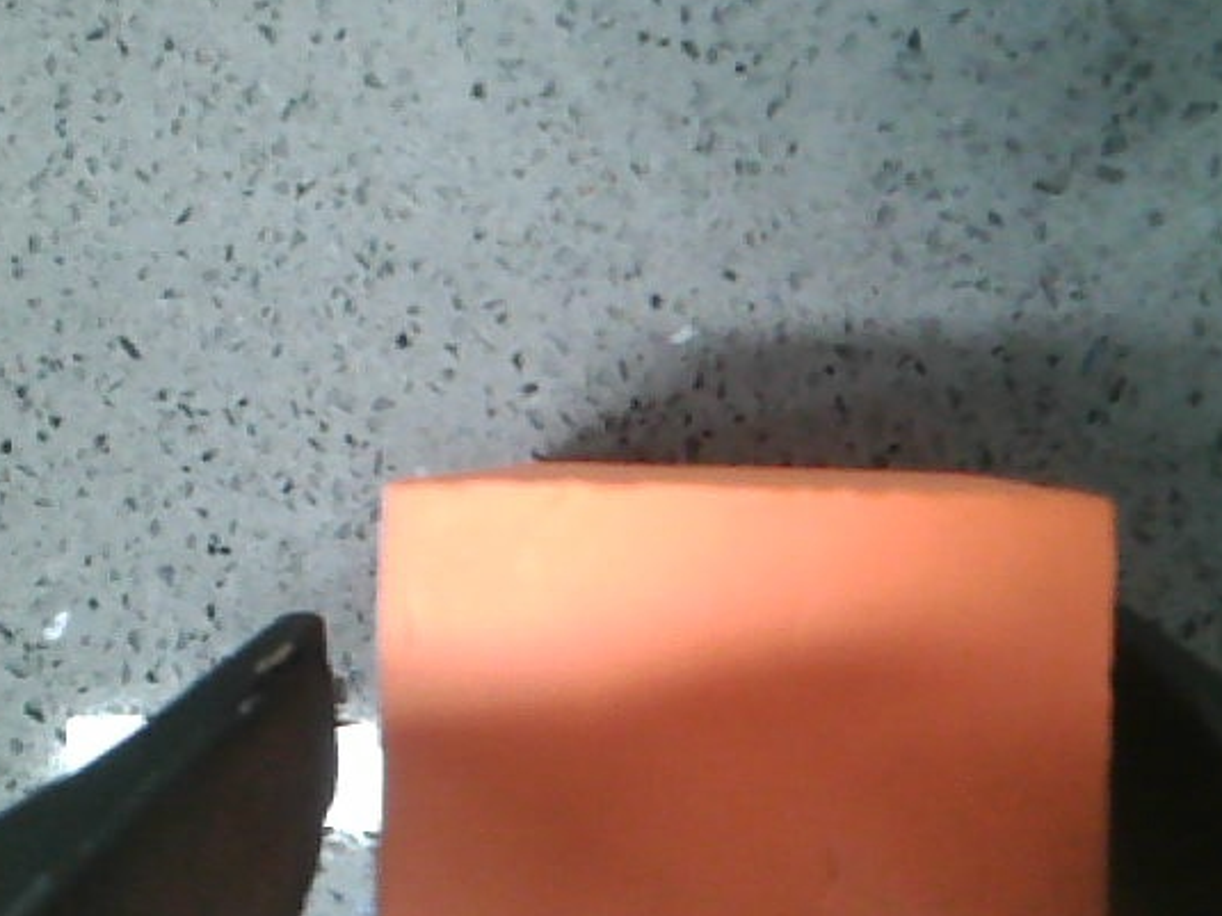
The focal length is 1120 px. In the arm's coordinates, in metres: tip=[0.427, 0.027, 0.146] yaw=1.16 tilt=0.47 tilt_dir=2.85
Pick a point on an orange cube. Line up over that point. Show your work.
Orange cube: pixel (745, 704)
Where the gripper would land: (720, 691)
Error right in the image ≈ 0.004 m
Error up in the image ≈ 0.003 m
Image right, in the arm's axes = (cos(yaw), sin(yaw)) = (cos(1.16), sin(1.16)) = (0.399, 0.917)
Image up, in the arm's axes = (-sin(yaw), cos(yaw)) = (-0.917, 0.399)
Move = error right × image right + error up × image up = 0.004 × (0.399, 0.917) + 0.003 × (-0.917, 0.399) = (-0.001, 0.005) m
Goal = tip + move = (0.427, 0.027) + (-0.001, 0.005) = (0.426, 0.032) m
Distance to move = √((-0.001)² + 0.005²) = 0.005 m
Already lined up (within 0.02 m)? 0.005 < 0.02, so yes
